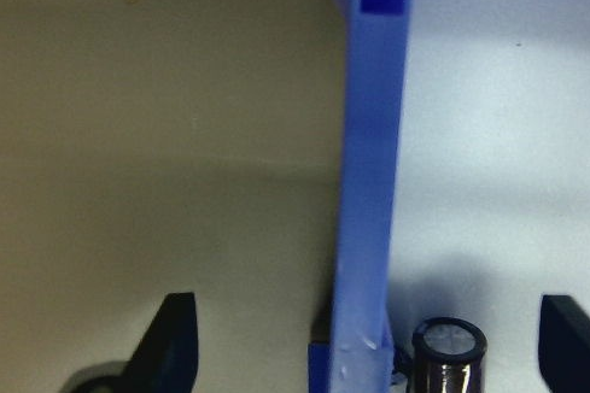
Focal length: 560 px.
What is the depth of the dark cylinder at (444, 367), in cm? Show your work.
Actual size ≈ 2.7 cm
Endpoints: (413, 367), (482, 367)
Apparent size = 482 - 413 = 69 px
Distance from the camera = focal length × actual size / apparent size = 560 × 2.7 / 69 = 21.9 cm
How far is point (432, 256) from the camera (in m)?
0.243
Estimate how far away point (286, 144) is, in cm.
24.9
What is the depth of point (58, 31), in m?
0.239
